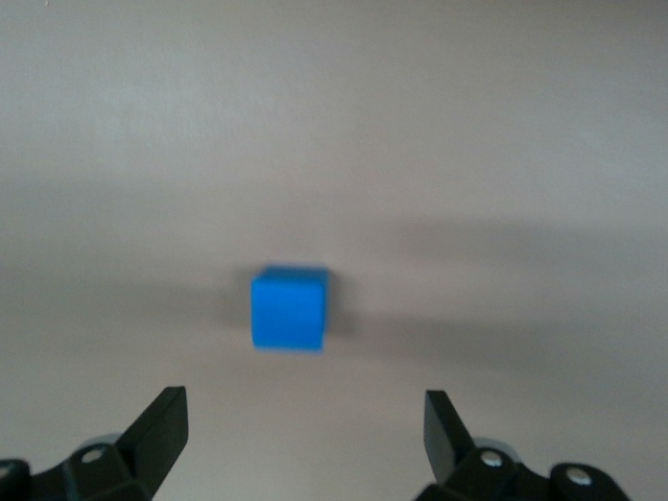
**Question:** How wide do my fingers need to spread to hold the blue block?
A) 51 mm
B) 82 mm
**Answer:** A) 51 mm

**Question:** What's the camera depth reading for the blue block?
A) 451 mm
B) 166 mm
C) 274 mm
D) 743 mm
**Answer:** C) 274 mm

